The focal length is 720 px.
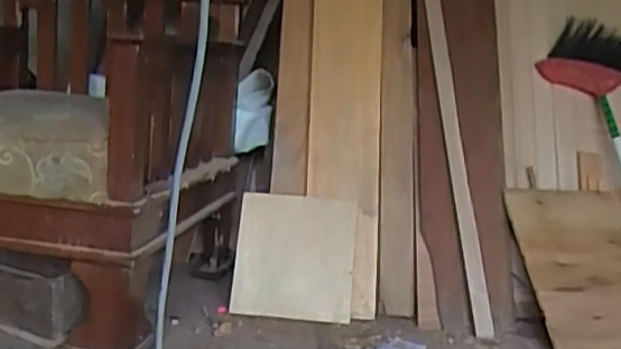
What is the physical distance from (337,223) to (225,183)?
0.989 feet

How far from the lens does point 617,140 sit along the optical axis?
5.816ft

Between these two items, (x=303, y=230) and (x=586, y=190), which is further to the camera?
(x=586, y=190)

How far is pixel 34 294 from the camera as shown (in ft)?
4.113

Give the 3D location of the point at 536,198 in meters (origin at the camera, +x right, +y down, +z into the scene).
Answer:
(0.517, 0.055, 1.677)

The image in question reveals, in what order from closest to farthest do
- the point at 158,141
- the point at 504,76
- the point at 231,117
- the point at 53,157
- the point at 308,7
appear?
the point at 53,157, the point at 158,141, the point at 308,7, the point at 231,117, the point at 504,76

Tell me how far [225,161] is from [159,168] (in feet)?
1.099

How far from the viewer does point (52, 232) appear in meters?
1.201

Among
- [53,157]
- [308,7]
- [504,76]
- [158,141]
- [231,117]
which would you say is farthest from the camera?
[504,76]

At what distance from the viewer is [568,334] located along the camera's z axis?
1.480 m

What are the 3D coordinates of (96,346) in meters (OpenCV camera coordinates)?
(-0.392, 0.315, 1.291)

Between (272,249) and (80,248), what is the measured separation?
45.5cm

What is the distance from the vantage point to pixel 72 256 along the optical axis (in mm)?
1211

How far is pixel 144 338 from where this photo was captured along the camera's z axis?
4.274 feet

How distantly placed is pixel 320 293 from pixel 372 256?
146mm

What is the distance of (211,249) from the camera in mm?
1794

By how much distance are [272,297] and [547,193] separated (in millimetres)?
675

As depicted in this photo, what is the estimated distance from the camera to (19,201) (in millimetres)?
1185

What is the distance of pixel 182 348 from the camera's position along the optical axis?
1327 millimetres

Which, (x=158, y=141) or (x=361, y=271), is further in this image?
(x=361, y=271)

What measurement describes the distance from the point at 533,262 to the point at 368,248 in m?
0.352

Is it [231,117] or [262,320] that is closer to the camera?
[262,320]

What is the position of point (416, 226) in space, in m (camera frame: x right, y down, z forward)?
(0.237, 0.116, 1.628)
